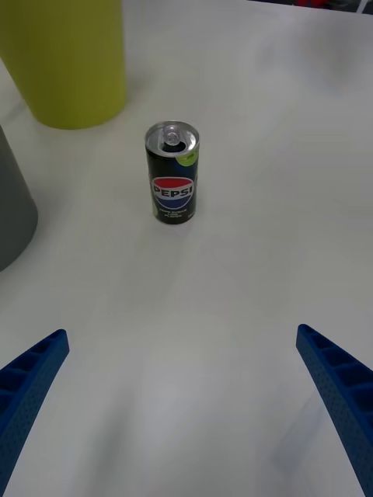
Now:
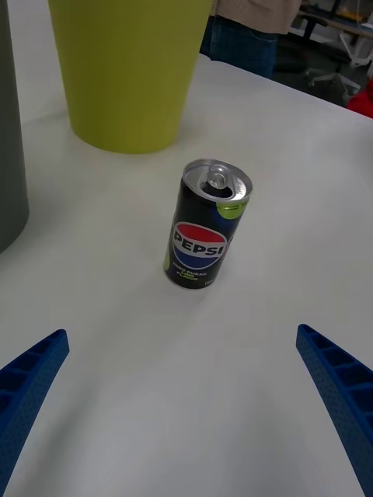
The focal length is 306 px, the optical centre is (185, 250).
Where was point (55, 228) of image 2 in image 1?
[61, 211]
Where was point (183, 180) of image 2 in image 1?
[147, 147]
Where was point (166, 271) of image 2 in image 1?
[156, 216]
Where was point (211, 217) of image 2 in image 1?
[175, 168]
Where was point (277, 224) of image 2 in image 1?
[234, 150]
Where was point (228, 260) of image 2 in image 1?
[202, 193]
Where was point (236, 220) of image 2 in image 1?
[195, 163]
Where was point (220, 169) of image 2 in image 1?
[171, 128]
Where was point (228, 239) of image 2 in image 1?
[193, 179]
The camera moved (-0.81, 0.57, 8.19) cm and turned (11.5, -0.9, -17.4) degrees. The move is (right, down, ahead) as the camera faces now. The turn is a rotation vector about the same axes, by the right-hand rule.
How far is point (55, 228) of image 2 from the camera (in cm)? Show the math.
Same point in image 1: (61, 211)
Lens distortion: small
Corrected for the turn = (61, 211) rotated by (-11.5, 0.9, 17.4) degrees = (76, 238)
Shift in x = 76 - 55 = 21 px
Pixels from centre = 76 - 185 = -109 px
Depth = (focal length × move right - pixels from centre × move ahead) / shift = (306 × (-0.81) - (-109) × 8.19) / 21 = (-247.86 - (-892.71)) / 21 = 644.85 / 21 = 30.7 cm
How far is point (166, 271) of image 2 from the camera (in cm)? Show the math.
Same point in image 1: (156, 216)
Lens distortion: small
Corrected for the turn = (156, 216) rotated by (-11.5, 0.9, 17.4) degrees = (163, 270)
Shift in x = 163 - 166 = -3 px, too small to triangulate
Depth by eye ≈ 28.1 cm
